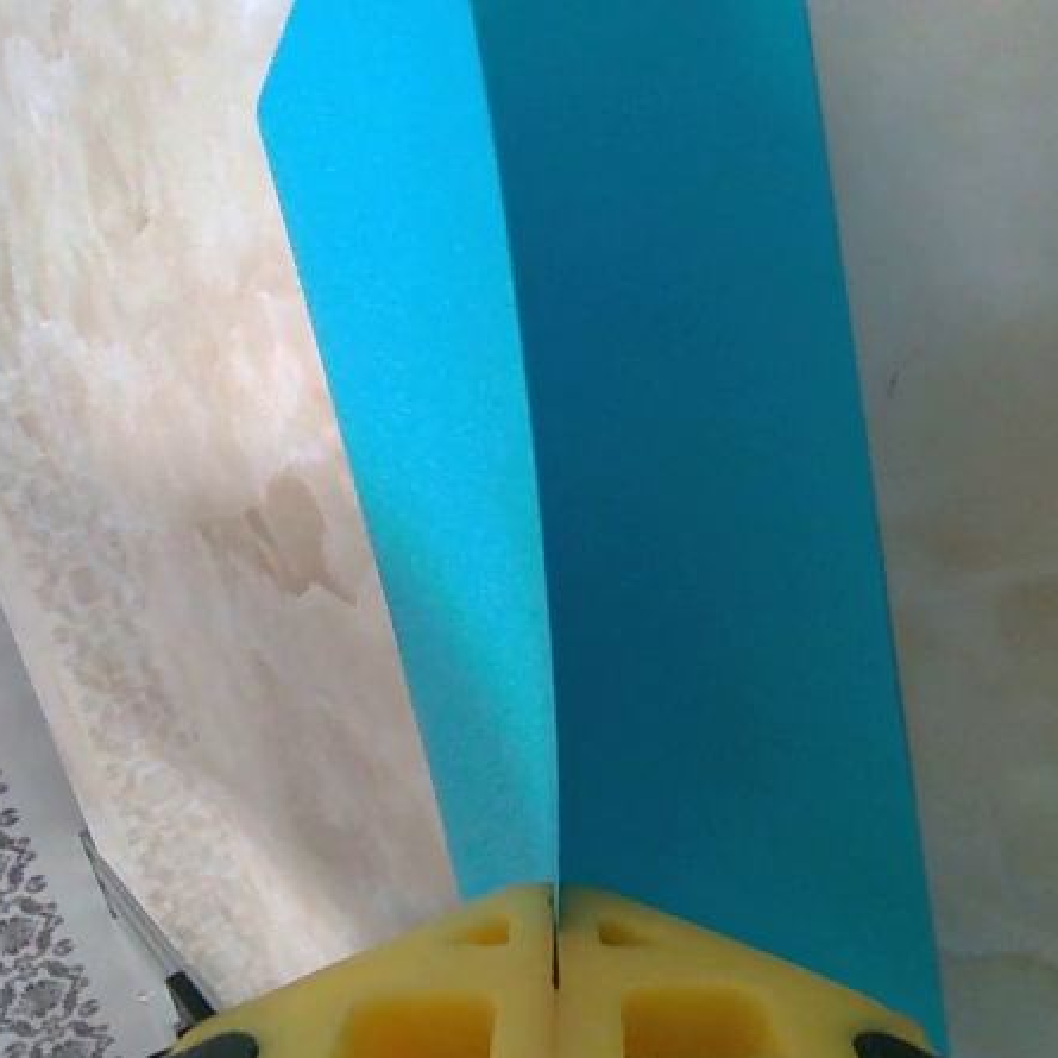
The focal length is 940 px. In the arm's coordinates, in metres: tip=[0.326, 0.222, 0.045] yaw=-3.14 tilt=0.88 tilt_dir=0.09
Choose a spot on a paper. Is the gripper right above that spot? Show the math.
Paper: pixel (697, 476)
Where the gripper would land: (766, 786)
Gap right in the image ≈ -0.002 m
Gap up in the image ≈ 0.044 m
Image right, in the arm's axes = (cos(yaw), sin(yaw)) = (cos(-3.14), sin(-3.14)) = (-1.000, -0.002)
Image up, in the arm's axes = (-sin(yaw), cos(yaw)) = (0.002, -1.000)
Move = gap right · image right + gap up · image up = -0.002 · (-1.000, -0.002) + 0.044 · (0.002, -1.000) = (0.002, -0.044) m
Target = tip + move = (0.326, 0.222) + (0.002, -0.044) = (0.328, 0.178) m
Distance to move = √(0.002² + (-0.044)²) = 0.044 m
Lined up (within 0.02 m)? 0.044 ≥ 0.02, so no
